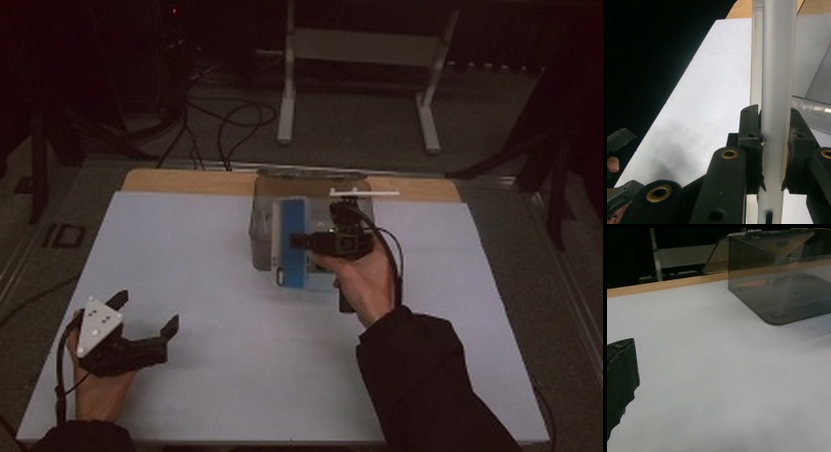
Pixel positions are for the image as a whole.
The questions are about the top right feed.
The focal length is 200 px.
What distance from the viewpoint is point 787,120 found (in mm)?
76

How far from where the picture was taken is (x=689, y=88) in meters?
0.47

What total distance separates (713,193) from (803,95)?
262 mm

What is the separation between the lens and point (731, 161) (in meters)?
0.07

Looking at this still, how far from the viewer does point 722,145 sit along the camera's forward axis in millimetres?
338

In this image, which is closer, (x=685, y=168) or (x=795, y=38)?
(x=795, y=38)

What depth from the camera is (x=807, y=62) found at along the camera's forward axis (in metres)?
0.30

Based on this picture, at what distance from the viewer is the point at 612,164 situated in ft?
1.10

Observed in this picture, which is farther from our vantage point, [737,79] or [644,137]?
[644,137]

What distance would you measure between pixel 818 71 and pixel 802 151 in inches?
9.81

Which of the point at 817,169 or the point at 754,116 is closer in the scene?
the point at 817,169

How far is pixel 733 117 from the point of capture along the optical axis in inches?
13.78

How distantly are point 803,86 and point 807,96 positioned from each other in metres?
0.02

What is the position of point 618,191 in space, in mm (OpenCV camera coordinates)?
(-113, 91, 249)

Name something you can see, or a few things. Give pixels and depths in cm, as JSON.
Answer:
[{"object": "phone", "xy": [776, 70], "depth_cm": 6.9}]

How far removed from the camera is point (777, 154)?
79 millimetres

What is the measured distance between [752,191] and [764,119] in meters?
0.03

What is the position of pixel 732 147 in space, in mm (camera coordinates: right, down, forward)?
(5, 13, 76)
